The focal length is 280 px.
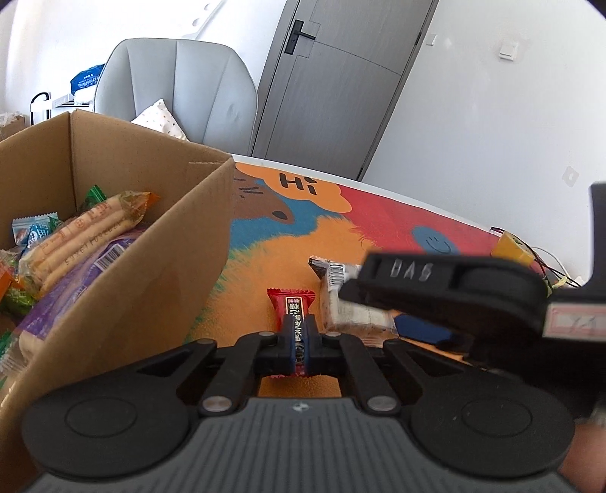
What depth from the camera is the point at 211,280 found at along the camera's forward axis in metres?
0.160

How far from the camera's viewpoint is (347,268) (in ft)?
0.715

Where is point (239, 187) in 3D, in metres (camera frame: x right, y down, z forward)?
(-0.070, -0.079, 0.324)

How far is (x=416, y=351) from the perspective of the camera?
3.44 inches

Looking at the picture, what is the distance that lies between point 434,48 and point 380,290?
1785 millimetres

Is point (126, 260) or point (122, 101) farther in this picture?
point (122, 101)

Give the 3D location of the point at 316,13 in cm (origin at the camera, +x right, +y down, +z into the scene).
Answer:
(9.9, -138.8, 119.0)

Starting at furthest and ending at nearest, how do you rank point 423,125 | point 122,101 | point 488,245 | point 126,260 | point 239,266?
1. point 423,125
2. point 122,101
3. point 488,245
4. point 239,266
5. point 126,260

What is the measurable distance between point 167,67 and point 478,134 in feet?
3.775

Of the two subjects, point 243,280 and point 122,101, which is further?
point 122,101

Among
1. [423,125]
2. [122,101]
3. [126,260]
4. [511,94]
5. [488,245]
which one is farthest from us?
[423,125]

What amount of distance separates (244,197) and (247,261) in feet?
0.343

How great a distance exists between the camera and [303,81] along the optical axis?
1.486 metres

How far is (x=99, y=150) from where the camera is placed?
151 millimetres

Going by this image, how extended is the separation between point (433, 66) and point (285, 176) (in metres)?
1.485

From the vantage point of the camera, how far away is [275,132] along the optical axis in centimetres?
169.5

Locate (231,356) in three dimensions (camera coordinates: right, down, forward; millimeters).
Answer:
(-21, 33, 84)

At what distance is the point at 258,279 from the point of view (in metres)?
0.223

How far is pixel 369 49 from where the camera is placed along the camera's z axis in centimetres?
135.5

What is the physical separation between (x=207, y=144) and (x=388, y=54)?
1.394 metres

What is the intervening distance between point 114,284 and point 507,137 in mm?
1164

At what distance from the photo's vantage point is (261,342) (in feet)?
0.328

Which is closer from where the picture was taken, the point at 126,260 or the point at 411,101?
the point at 126,260
